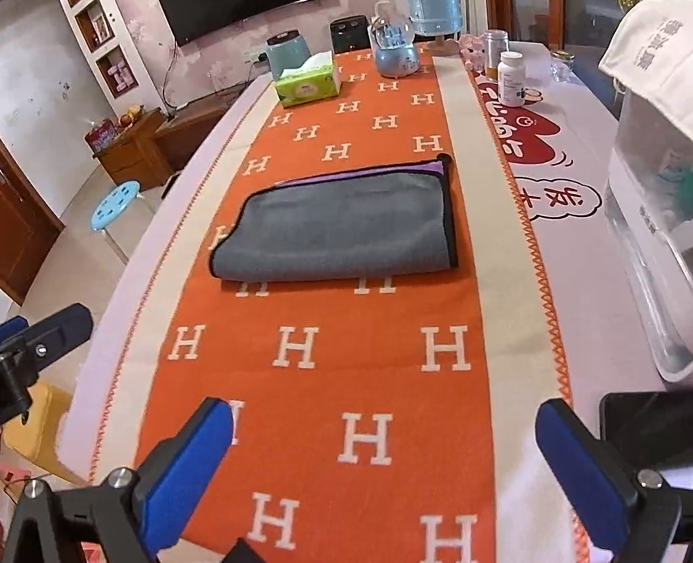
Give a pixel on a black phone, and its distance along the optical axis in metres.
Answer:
[666,429], 0.200 metres

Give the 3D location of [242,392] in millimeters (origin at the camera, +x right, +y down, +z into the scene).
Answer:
(-108, 112, 347)

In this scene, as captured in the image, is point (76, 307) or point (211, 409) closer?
point (211, 409)

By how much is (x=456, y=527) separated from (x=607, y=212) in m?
0.374

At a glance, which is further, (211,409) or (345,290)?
(345,290)

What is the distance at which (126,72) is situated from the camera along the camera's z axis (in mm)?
2033

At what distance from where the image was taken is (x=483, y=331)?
320 mm

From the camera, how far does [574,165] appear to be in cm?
43.1

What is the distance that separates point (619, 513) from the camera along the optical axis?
0.168 ft

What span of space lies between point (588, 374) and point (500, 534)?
0.162 metres

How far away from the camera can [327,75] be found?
68.6 cm

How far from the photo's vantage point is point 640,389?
23.8 centimetres

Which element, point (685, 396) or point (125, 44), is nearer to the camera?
point (685, 396)

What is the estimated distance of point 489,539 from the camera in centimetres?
20.9

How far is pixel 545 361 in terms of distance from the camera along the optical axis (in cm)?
28.5

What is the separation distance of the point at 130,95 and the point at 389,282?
2.906 metres

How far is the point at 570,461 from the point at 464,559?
0.673 feet

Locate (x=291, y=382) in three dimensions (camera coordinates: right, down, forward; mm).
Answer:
(-54, 98, 340)
